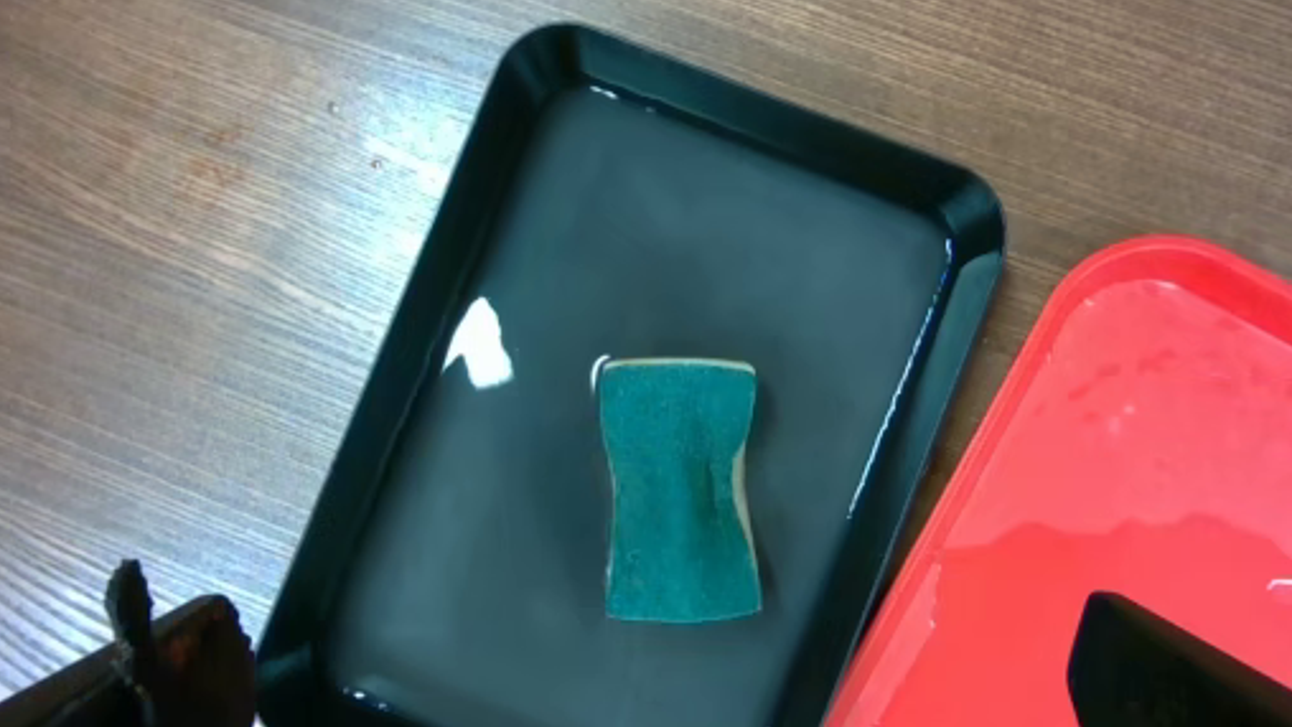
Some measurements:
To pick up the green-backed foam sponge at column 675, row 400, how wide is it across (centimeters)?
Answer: 4.5
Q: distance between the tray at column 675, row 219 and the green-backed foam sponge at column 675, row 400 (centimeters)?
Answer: 7.6
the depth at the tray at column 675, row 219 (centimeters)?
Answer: 32.1
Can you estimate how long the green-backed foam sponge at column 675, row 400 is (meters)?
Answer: 0.089
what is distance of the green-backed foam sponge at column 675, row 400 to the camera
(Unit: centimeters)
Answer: 28.5
